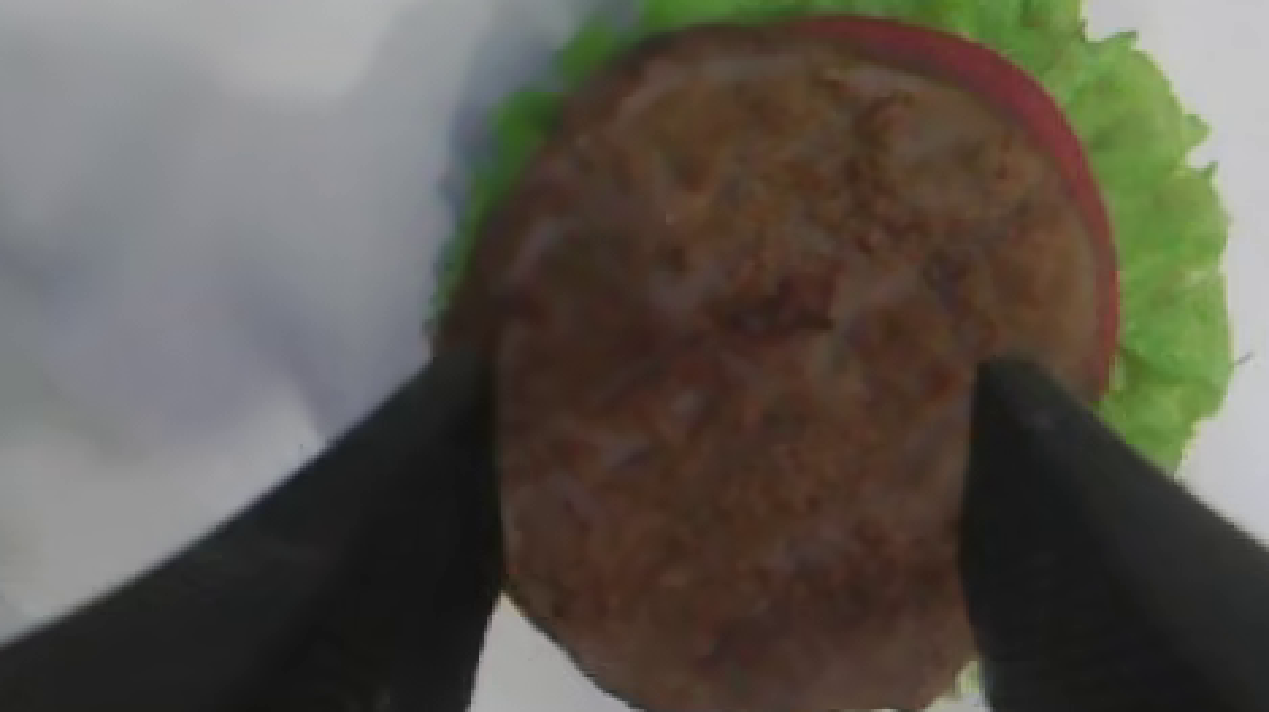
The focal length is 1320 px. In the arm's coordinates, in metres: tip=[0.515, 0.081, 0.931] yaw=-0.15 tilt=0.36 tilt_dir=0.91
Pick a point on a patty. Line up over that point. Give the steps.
Patty: at (804, 393)
Going straight down, the gripper lands at: (689, 458)
Gap right in the picture ≈ 0.013 m
Gap up in the picture ≈ 0.007 m
Picture right, in the arm's axes = (cos(yaw), sin(yaw)) = (cos(-0.15), sin(-0.15)) = (0.989, -0.149)
Picture up, in the arm's axes = (-sin(yaw), cos(yaw)) = (0.149, 0.989)
Move = gap right × picture right + gap up × picture up = 0.013 × (0.989, -0.149) + 0.007 × (0.149, 0.989) = (0.014, 0.005) m
Target = tip + move = (0.515, 0.081) + (0.014, 0.005) = (0.529, 0.086) m
Distance to move = √(0.014² + 0.005²) = 0.015 m
Lined up before moving (within 0.02 m)? 0.015 < 0.02, so yes
